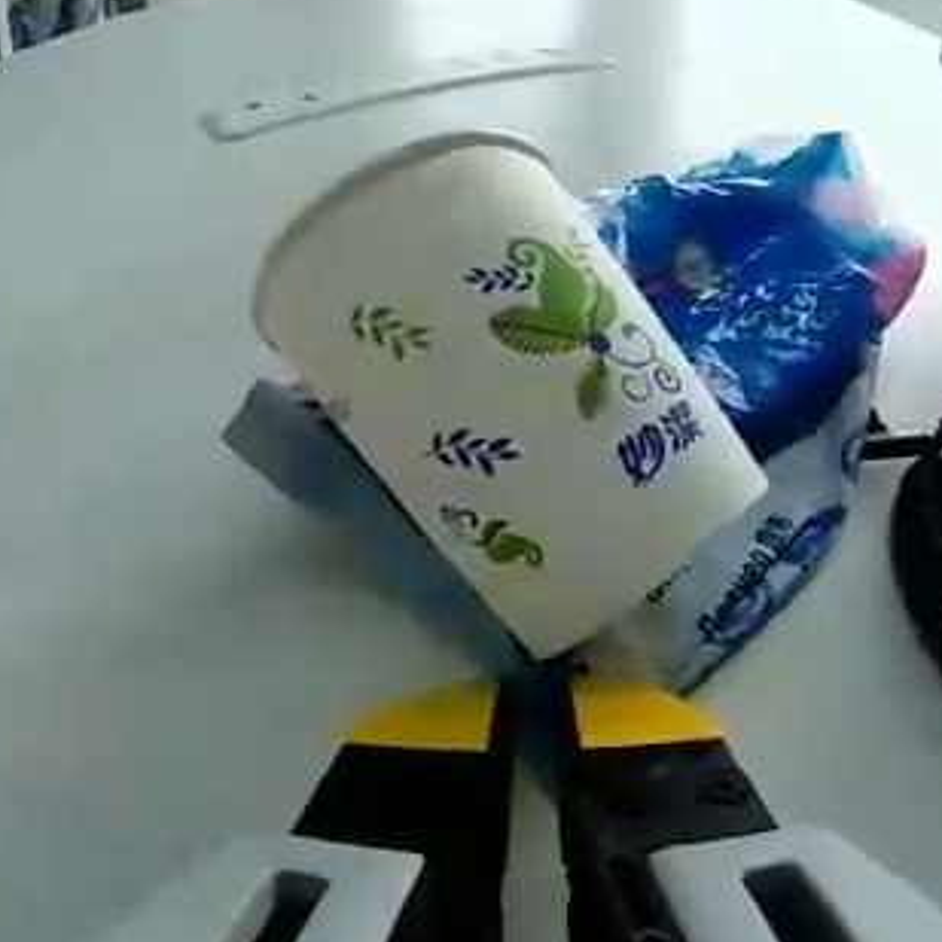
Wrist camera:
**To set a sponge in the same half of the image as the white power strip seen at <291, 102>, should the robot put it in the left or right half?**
left

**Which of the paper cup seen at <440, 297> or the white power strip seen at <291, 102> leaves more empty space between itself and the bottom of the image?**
the white power strip

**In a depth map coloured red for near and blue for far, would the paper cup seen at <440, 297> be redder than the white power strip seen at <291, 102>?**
yes

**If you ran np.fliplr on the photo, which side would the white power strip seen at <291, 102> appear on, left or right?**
right

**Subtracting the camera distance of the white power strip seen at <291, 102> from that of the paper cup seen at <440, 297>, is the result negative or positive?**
negative

